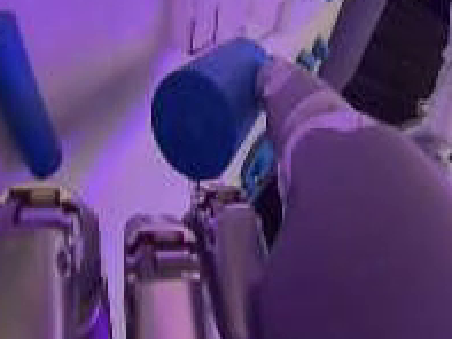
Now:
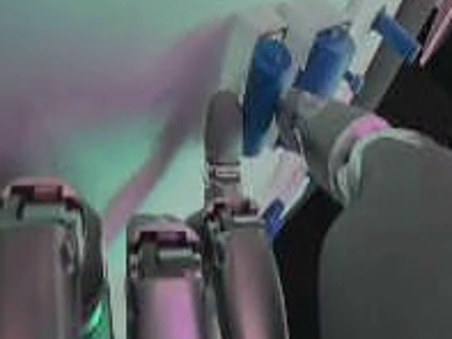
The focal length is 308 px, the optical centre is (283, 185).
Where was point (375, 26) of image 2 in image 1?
out of view
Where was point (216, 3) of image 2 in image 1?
out of view
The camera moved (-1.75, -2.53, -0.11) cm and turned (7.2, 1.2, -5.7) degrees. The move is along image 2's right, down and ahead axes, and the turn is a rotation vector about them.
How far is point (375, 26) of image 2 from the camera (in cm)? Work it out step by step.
Same point in image 1: out of view, so can't triangulate
Depth by eye ≈ 23.9 cm
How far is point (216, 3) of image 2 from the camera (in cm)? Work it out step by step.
Same point in image 1: out of view, so can't triangulate
Depth by eye ≈ 10.2 cm
